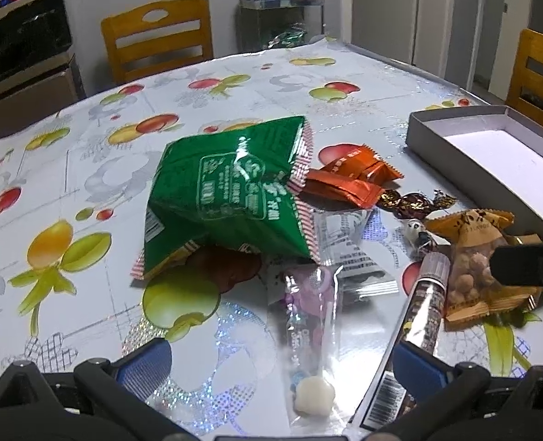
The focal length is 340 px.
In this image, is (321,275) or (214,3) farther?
(214,3)

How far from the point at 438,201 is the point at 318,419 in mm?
185

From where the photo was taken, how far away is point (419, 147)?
328 mm

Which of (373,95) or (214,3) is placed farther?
(214,3)

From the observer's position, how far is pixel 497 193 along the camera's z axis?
0.244 metres

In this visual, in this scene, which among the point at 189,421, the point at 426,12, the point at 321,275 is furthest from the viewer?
the point at 426,12

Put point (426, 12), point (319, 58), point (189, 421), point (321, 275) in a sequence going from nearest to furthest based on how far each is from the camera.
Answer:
point (189, 421), point (321, 275), point (319, 58), point (426, 12)

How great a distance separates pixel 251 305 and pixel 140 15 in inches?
51.85

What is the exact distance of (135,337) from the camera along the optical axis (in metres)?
0.194

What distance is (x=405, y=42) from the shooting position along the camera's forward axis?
87.93 inches

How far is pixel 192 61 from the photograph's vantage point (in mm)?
1267

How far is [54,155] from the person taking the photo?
41.2 cm

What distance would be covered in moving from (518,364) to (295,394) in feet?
0.465

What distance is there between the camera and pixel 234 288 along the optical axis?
0.725ft

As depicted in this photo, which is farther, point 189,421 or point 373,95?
point 373,95

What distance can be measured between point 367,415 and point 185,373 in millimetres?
102

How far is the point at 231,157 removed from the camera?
7.79 inches

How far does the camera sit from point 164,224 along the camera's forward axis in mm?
210

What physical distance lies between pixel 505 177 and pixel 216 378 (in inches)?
13.21

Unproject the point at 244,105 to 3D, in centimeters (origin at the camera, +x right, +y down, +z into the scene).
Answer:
(-3.7, -16.0, 45.7)

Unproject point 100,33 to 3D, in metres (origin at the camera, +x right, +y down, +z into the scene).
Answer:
(-0.703, -0.798, 1.147)

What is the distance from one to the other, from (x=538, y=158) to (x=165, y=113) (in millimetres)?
514

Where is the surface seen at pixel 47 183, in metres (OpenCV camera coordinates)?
(-0.272, -0.052, 0.354)
